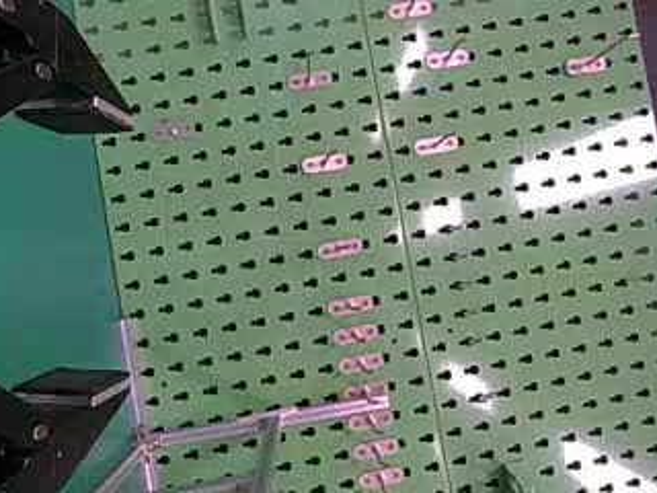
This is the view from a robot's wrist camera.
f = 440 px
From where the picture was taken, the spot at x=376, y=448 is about 75.6 cm away.
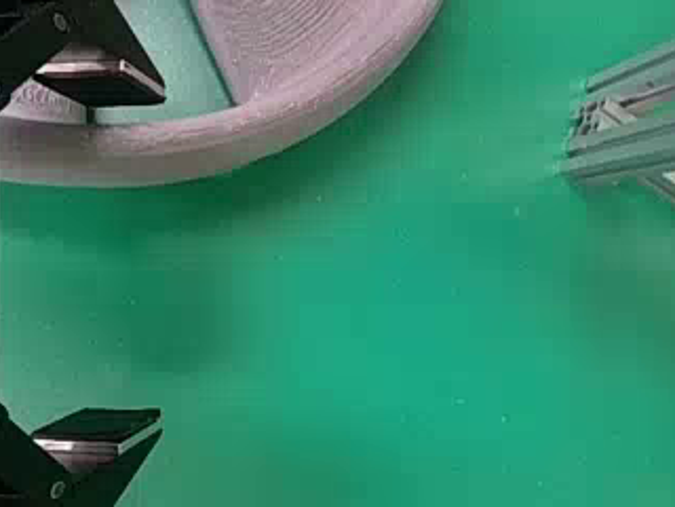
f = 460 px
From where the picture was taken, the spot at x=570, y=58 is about 24.4 cm away.
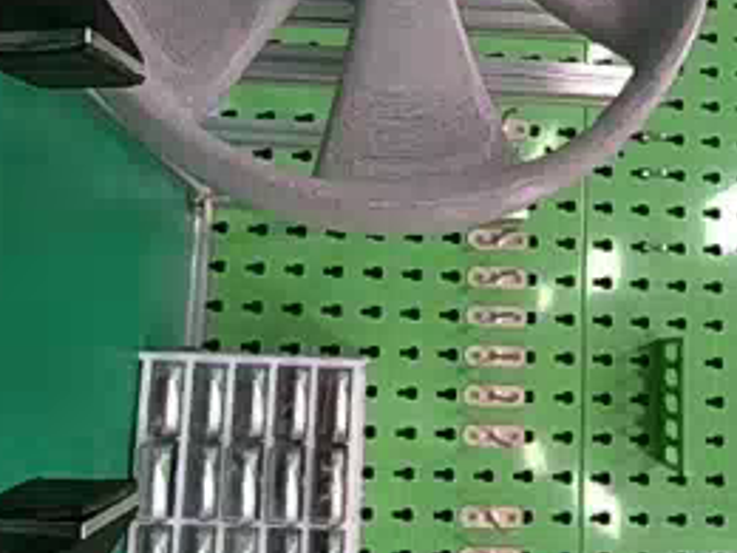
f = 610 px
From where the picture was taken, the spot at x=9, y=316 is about 43.0 cm away.
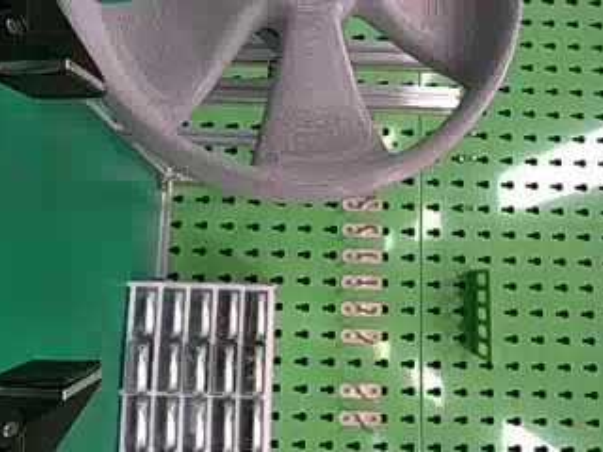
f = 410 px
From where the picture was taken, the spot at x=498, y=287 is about 78.6 cm away.
